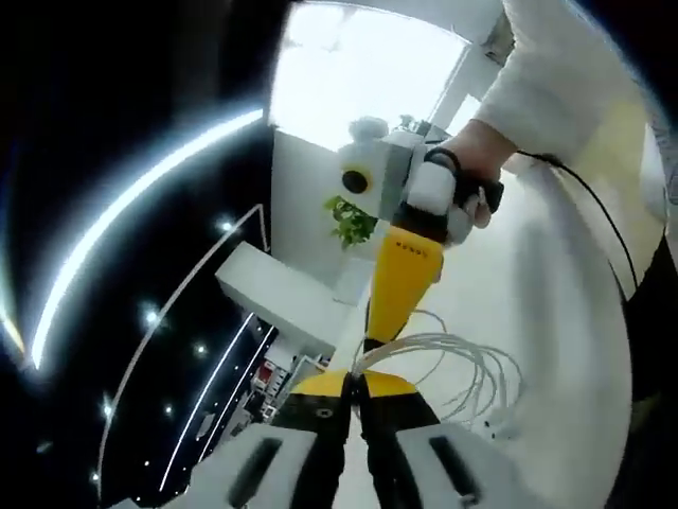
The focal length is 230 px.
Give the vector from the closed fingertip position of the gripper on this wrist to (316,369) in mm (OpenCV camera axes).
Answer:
(-345, 979, 1982)

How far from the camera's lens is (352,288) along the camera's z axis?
154.2 cm

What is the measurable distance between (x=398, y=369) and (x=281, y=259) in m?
4.28

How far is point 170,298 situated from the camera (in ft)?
6.77

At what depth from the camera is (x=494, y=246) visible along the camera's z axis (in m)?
0.22

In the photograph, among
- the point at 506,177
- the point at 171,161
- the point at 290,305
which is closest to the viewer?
the point at 506,177

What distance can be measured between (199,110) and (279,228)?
2433 millimetres

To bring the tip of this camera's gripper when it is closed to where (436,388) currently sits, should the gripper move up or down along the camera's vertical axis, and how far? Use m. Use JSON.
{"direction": "down", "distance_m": 0.069}

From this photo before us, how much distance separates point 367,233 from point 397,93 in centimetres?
155.2

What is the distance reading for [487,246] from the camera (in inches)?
9.23

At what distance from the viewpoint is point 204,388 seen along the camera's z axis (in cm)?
362.8

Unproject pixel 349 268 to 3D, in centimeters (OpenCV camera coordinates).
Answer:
(-1.0, 0.4, 168.3)

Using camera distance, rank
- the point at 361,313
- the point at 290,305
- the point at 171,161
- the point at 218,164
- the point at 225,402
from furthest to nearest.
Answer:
the point at 225,402, the point at 290,305, the point at 218,164, the point at 171,161, the point at 361,313

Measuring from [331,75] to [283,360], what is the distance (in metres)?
6.28

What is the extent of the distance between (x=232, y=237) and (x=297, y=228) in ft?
3.35

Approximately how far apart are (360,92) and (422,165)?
7.000ft

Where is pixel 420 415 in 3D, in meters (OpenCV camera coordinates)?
(0.025, 0.052, 0.065)

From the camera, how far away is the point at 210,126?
1539 millimetres

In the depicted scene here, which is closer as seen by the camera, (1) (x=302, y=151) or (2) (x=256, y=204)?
(1) (x=302, y=151)

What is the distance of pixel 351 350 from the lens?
738 mm

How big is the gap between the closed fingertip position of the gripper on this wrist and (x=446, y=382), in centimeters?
12.4

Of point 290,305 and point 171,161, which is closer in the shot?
point 171,161

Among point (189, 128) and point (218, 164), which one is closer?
point (189, 128)

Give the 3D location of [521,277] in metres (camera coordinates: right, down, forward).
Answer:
(0.147, 0.008, 0.152)

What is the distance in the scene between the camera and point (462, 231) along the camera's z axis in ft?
0.48

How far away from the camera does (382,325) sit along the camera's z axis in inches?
3.79

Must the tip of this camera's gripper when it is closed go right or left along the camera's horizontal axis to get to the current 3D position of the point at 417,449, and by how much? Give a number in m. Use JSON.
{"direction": "right", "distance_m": 0.021}
